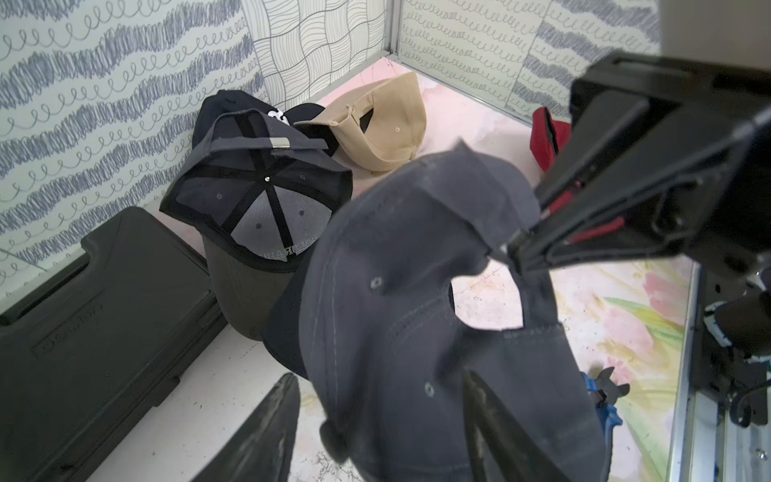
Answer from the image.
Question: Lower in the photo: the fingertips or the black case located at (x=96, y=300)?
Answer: The fingertips.

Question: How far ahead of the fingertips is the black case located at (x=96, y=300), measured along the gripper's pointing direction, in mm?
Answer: 162 mm.

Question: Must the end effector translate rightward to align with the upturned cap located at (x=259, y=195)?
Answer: No.

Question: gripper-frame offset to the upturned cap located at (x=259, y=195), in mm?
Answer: Left: 182 mm, then down: 48 mm, then forward: 327 mm.

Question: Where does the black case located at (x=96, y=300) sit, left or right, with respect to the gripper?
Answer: Left.

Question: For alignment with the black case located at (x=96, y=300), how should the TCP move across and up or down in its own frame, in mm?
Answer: Left: 298 mm, then down: 98 mm.

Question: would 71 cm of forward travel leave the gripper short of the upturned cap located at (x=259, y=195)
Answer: No.

